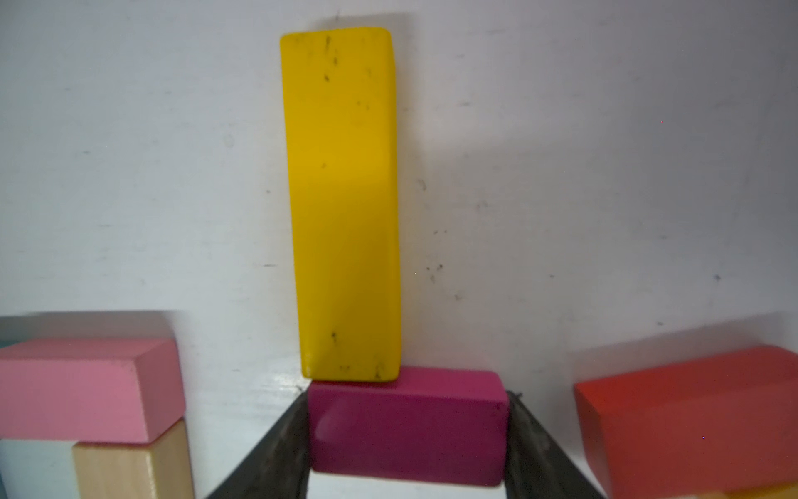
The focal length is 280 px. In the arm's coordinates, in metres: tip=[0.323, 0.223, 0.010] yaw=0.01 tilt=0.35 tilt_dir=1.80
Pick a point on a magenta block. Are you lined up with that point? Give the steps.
Magenta block: at (407, 425)
Where the gripper would land: (413, 410)
Offset right in the picture ≈ -0.002 m
Offset up in the picture ≈ 0.004 m
Picture right, in the arm's axes = (cos(yaw), sin(yaw)) = (cos(0.01), sin(0.01)) = (1.000, 0.010)
Picture up, in the arm's axes = (-sin(yaw), cos(yaw)) = (-0.010, 1.000)
Move = offset right × picture right + offset up × picture up = -0.002 × (1.000, 0.010) + 0.004 × (-0.010, 1.000) = (-0.002, 0.004) m
New position = tip + move = (0.323, 0.223) + (-0.002, 0.004) = (0.321, 0.227) m
Distance to move = √((-0.002)² + 0.004²) = 0.004 m
Lined up (within 0.02 m)? 0.004 < 0.02, so yes
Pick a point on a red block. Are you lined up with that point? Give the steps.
Red block: at (690, 415)
Where the gripper would land: (413, 410)
Offset right in the picture ≈ 0.077 m
Offset up in the picture ≈ 0.010 m
Picture right, in the arm's axes = (cos(yaw), sin(yaw)) = (cos(0.01), sin(0.01)) = (1.000, 0.010)
Picture up, in the arm's axes = (-sin(yaw), cos(yaw)) = (-0.010, 1.000)
Move = offset right × picture right + offset up × picture up = 0.077 × (1.000, 0.010) + 0.010 × (-0.010, 1.000) = (0.077, 0.011) m
New position = tip + move = (0.323, 0.223) + (0.077, 0.011) = (0.400, 0.234) m
Distance to move = √(0.077² + 0.011²) = 0.078 m
Lined up (within 0.02 m)? 0.078 ≥ 0.02, so no
